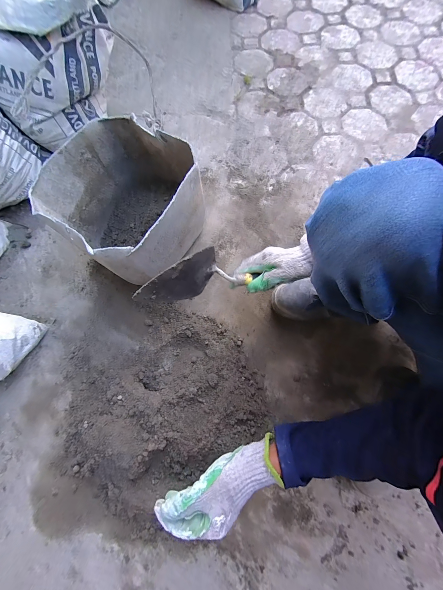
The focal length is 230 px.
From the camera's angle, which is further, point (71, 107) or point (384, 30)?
point (384, 30)

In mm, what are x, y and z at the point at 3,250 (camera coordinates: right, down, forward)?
(-611, -125, 640)

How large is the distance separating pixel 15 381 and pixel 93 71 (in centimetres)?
79.5

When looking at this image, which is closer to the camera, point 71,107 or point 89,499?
point 89,499

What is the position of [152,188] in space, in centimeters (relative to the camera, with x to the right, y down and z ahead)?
(-19.0, -29.3, 62.5)

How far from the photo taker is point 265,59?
824mm

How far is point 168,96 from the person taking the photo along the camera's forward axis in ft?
2.554

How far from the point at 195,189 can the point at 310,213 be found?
365 millimetres

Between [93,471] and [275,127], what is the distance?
1.047 meters

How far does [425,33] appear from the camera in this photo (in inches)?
33.39

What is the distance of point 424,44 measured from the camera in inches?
32.70

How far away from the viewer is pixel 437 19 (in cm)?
86.2

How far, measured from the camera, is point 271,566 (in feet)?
1.498

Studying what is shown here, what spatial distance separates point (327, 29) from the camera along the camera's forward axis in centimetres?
86.6

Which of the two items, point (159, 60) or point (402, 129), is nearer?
point (402, 129)

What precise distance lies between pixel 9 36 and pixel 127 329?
0.697m

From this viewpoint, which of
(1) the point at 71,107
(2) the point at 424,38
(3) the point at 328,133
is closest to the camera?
(1) the point at 71,107

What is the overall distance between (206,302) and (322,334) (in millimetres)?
300

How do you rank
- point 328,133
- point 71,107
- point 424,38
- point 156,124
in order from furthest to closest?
point 424,38 > point 328,133 > point 71,107 > point 156,124

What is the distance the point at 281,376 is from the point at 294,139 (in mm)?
717

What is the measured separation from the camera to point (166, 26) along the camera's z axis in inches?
35.29

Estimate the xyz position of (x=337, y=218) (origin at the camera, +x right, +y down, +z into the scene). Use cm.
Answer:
(10.4, -6.8, 20.4)

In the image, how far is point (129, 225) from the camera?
607 mm
